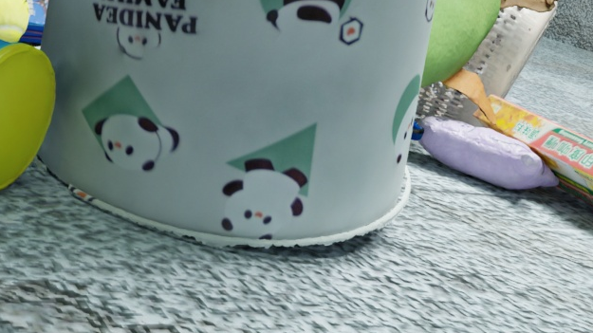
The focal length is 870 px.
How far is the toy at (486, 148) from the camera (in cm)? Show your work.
Endpoints: (415, 125), (558, 183)
Actual span ≈ 11.7 cm
Span in the image = √((558 − 415)² + (183 − 125)²) = 154 px
Depth = focal length × actual span / span in the image = 870 × 11.7 / 154 = 66.1 cm
